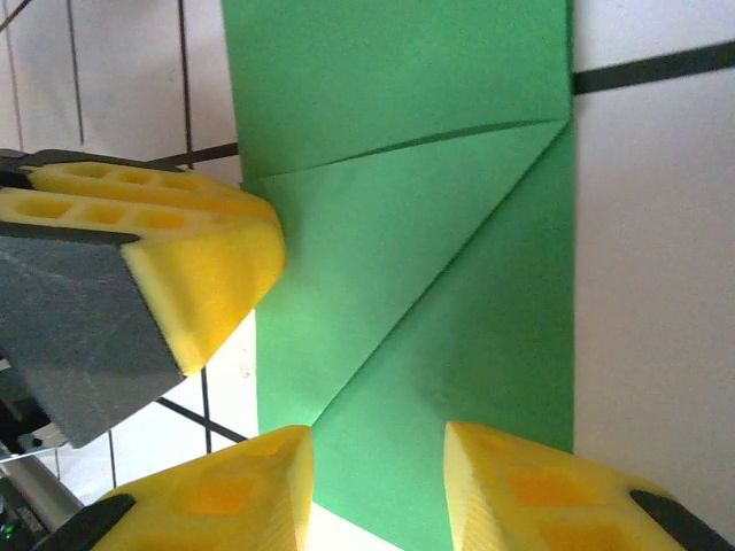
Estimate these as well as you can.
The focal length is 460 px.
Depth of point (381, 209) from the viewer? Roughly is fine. about 11 centimetres
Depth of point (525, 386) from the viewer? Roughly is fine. about 9 centimetres
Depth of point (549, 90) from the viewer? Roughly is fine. about 8 centimetres
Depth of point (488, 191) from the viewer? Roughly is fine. about 9 centimetres
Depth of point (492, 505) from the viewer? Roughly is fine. about 6 centimetres
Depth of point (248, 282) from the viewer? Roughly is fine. about 11 centimetres
